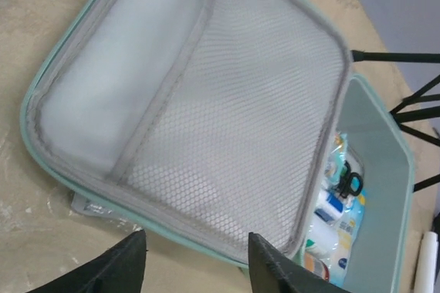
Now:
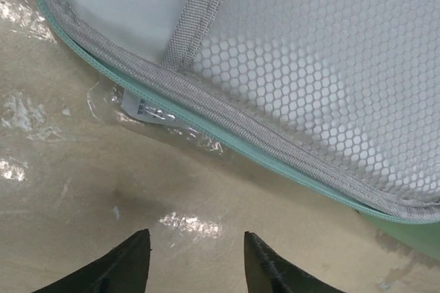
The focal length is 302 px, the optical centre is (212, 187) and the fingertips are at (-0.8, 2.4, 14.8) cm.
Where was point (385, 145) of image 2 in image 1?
[243, 223]
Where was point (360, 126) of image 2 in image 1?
[227, 213]
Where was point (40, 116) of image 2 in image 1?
[8, 214]
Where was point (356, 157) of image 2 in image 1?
[227, 232]
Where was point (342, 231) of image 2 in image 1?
[233, 289]
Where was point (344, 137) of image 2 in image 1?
[219, 220]
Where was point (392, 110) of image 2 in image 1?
[244, 203]
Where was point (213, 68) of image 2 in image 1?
[139, 183]
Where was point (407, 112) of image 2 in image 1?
[251, 204]
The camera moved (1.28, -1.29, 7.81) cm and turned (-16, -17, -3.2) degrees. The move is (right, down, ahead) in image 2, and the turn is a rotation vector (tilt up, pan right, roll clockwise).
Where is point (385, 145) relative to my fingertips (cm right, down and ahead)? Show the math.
In image 1: (243, 223)
Lens distortion: small
Corrected for the turn = (243, 223) rotated by (16, 17, 3.2) degrees = (340, 141)
Disparity in x = 340 - 385 = -45 px
Pixels from centre = 340 - 212 = 128 px
Depth = (focal length * move right - pixels from centre * move ahead) / disparity = (302 * 1.28 - 128 * 7.81) / (-45) = (386.56 - 999.68) / (-45) = -613.12 / (-45) = 13.6 cm
Right of the camera = (x - centre x) * depth / focal length = (385 - 212) * 13.6 / 302 = 7.8 cm
Down from the camera = (y - centre y) * depth / focal length = (145 - 187) * 13.6 / 302 = -1.9 cm
Offset = (right, down, depth) - fingertips = (7.8, -1.9, 13.6) - (-0.8, 2.4, 14.8) = (8.6, -4.3, -1.2) cm
Between the fingers? no
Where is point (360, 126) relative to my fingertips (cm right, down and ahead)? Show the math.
In image 1: (227, 213)
Lens distortion: small
Corrected for the turn = (227, 213) rotated by (16, 17, 3.2) degrees = (323, 130)
Disparity in x = 323 - 360 = -37 px
Pixels from centre = 323 - 212 = 111 px
Depth = (focal length * move right - pixels from centre * move ahead) / disparity = (302 * 1.28 - 111 * 7.81) / (-37) = (386.56 - 866.91) / (-37) = -480.35 / (-37) = 13.0 cm
Right of the camera = (x - centre x) * depth / focal length = (360 - 212) * 13.0 / 302 = 6.4 cm
Down from the camera = (y - centre y) * depth / focal length = (126 - 187) * 13.0 / 302 = -2.6 cm
Offset = (right, down, depth) - fingertips = (6.4, -2.6, 13.0) - (-0.8, 2.4, 14.8) = (7.2, -5.0, -1.8) cm
Between the fingers? no
